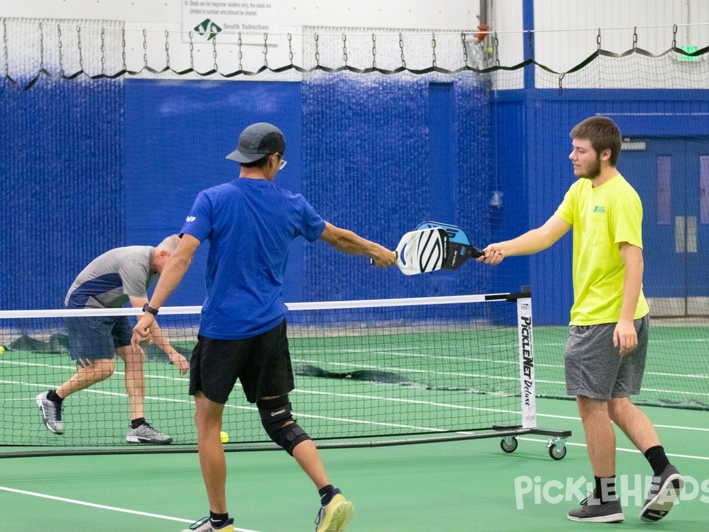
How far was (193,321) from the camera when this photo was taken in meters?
30.6

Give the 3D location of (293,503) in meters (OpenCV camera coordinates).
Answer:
(-0.33, 1.28, 12.34)

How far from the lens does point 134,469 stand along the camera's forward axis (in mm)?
14514

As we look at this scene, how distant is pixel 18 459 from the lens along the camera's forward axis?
604 inches

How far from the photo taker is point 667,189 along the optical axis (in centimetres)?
3493

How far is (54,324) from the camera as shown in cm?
3075

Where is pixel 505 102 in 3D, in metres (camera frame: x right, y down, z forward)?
(2.37, -2.58, 35.99)

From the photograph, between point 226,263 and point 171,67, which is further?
point 171,67

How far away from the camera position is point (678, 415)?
19.0 metres

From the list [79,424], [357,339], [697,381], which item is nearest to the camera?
[79,424]

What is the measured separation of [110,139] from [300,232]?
22445mm

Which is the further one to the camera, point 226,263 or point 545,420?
point 545,420

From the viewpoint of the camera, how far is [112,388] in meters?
22.6

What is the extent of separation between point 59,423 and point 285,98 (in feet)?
59.2

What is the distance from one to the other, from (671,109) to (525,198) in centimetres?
284

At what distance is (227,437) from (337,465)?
1.36 metres

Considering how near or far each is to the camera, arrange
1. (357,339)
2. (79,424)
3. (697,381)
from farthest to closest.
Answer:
(357,339) → (697,381) → (79,424)

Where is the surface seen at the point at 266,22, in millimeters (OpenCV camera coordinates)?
(-1300, -3600, 33902)

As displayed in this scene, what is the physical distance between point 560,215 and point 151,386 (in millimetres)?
10770

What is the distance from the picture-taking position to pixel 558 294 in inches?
1359

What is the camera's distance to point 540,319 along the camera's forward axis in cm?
3457

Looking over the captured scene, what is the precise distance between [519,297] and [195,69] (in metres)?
18.6
